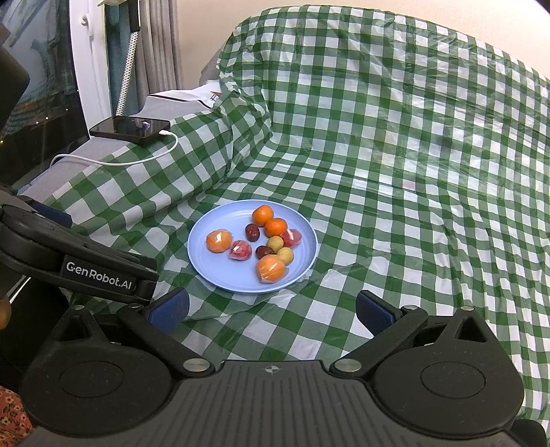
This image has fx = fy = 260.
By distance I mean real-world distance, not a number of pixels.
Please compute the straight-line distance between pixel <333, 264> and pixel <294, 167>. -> ~29.4 centimeters.
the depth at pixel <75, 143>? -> ~124.9 centimeters.
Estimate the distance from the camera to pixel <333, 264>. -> ~38.9 centimeters.
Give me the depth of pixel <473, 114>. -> ~46.4 centimeters.
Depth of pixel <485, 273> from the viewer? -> ~35.3 centimeters.
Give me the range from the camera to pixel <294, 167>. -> ~59.9 centimeters.
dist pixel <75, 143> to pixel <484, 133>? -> ~203.9 centimeters.
